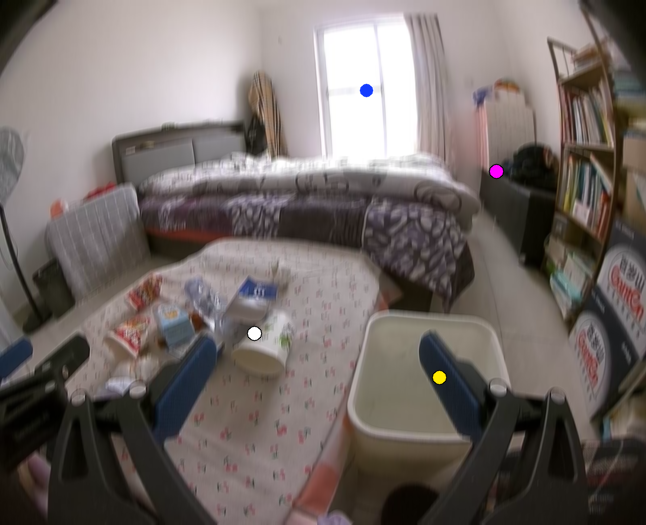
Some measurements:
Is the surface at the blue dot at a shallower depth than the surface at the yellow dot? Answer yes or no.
no
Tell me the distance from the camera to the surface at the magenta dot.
approximately 59.1in
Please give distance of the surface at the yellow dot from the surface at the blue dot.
approximately 115.1in
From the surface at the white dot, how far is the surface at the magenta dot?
approximately 82.8in
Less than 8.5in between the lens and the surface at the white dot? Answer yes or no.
no
